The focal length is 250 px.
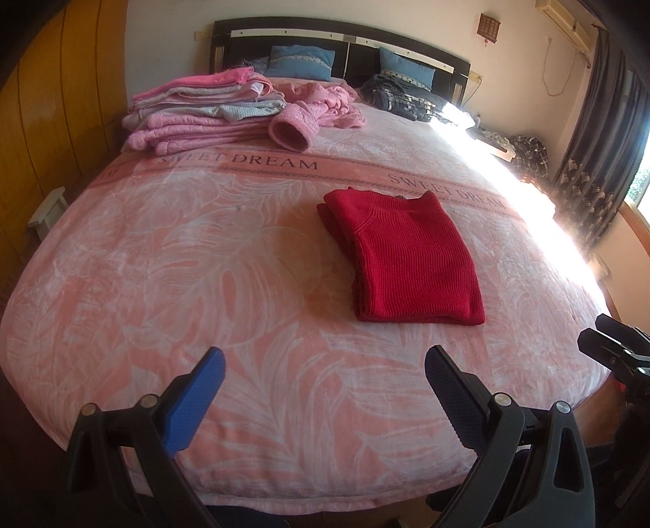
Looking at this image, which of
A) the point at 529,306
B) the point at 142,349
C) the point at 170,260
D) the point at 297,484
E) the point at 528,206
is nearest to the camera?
the point at 297,484

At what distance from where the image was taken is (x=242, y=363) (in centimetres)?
24.5

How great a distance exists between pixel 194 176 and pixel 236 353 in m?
0.402

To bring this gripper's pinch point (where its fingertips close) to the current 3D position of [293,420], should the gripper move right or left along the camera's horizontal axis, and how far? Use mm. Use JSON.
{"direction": "left", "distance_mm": 30}

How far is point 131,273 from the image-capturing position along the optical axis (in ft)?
0.921

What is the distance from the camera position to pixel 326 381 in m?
0.247

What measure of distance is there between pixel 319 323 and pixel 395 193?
355 millimetres

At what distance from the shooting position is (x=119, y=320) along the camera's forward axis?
0.236 m

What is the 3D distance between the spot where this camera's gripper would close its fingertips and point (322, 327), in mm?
159

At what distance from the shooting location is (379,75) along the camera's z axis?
117.4cm

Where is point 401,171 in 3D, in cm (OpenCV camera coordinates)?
(20.6, -28.3, 60.6)

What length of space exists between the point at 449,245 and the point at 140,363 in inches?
17.70

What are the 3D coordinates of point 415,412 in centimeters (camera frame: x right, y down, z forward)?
(9.9, 14.8, 23.1)

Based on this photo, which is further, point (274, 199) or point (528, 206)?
point (528, 206)

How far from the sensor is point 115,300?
251 millimetres

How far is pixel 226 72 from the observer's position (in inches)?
18.78

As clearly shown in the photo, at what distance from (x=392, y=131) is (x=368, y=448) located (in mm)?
1018

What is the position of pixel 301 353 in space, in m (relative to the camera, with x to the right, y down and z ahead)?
(-0.025, 0.084, 0.263)

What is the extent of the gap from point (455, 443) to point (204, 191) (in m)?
0.561

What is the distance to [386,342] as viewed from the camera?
287 millimetres

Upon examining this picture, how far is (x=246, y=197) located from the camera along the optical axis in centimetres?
42.6

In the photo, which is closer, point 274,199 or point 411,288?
point 411,288

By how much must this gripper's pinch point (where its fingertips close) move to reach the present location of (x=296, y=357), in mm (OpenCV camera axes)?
(-30, 53, 130)

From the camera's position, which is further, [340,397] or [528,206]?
[528,206]

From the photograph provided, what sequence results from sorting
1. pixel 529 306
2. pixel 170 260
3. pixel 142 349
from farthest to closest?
pixel 529 306 → pixel 170 260 → pixel 142 349

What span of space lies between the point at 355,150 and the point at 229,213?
434 mm

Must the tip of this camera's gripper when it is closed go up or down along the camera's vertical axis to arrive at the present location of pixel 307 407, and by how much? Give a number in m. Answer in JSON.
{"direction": "down", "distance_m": 0.096}
